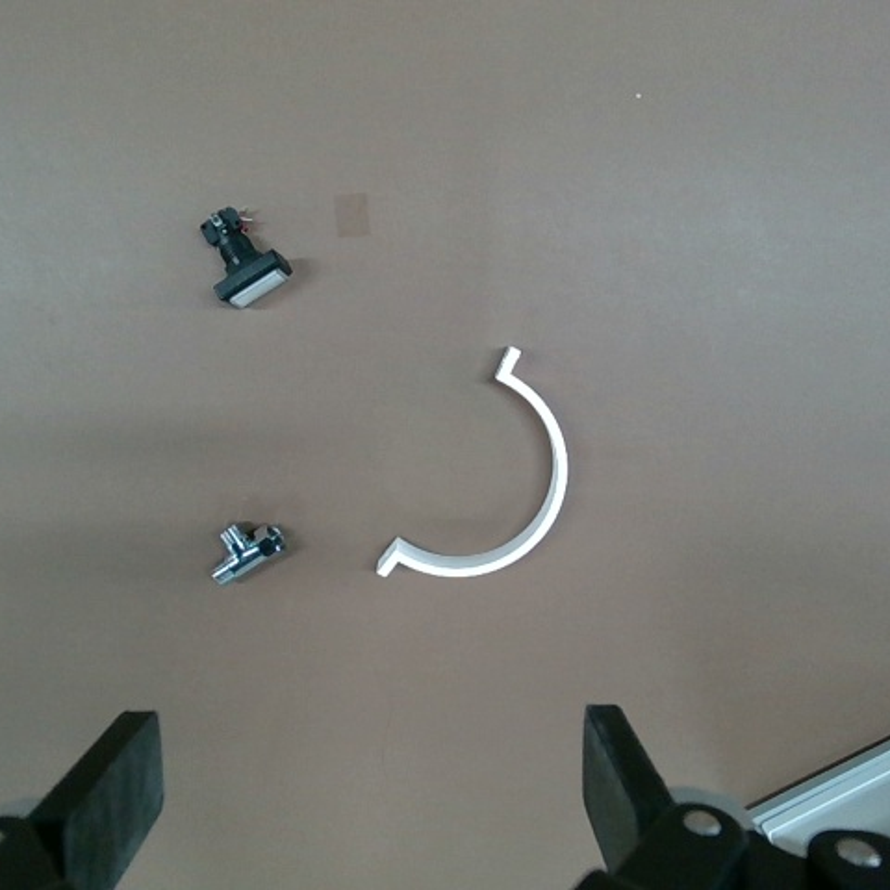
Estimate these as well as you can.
**Which side of the fingers is the small metal fitting at (253, 547) on, and how far over?
(A) 115 mm left (B) 115 mm right**
(A)

**How far ahead, along the approach direction, is the small metal fitting at (253, 547) from the gripper fingers?
(A) 1635 mm (B) 369 mm (C) 995 mm (D) 606 mm**
(B)

